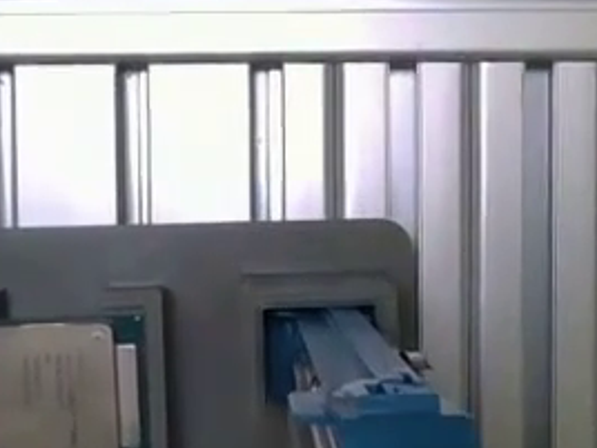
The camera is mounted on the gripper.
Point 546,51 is 0.0 cm above the tabletop.
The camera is 25.9 cm above the tabletop.
